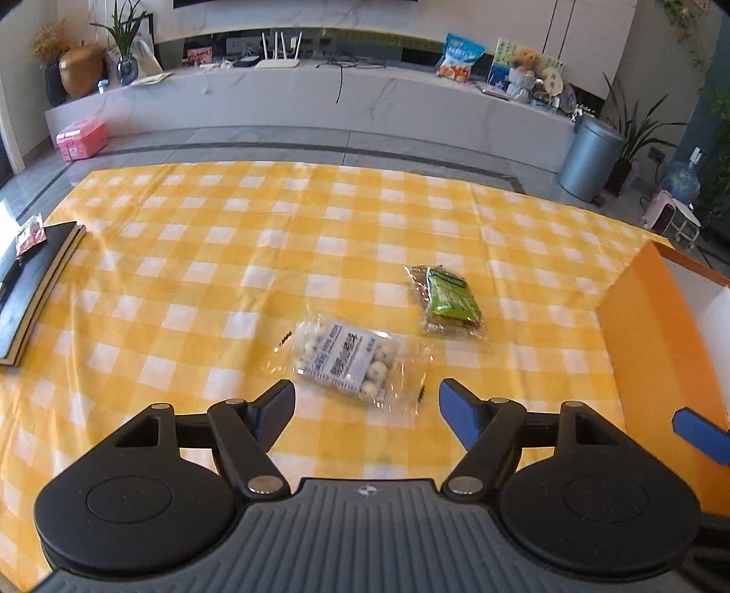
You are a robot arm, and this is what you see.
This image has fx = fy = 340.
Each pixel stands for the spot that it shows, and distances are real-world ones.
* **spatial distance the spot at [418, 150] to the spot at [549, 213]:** 1.09 metres
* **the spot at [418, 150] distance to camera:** 1.39 metres
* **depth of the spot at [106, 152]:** 1.26 metres
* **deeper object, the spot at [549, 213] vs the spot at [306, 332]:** the spot at [549, 213]
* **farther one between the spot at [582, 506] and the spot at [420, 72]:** the spot at [420, 72]
